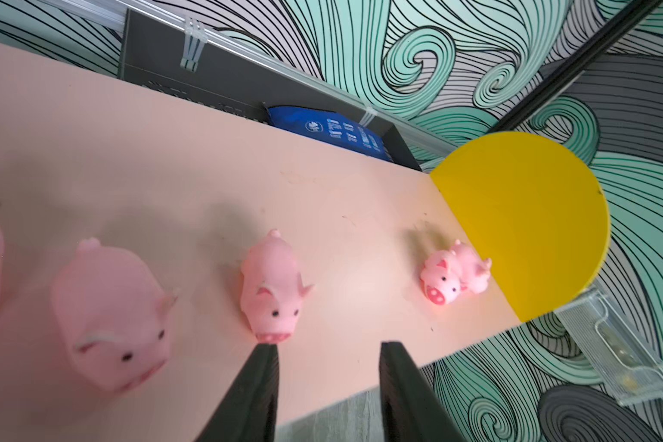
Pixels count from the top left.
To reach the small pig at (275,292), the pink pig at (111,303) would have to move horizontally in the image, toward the right.
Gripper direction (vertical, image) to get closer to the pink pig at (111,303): up.
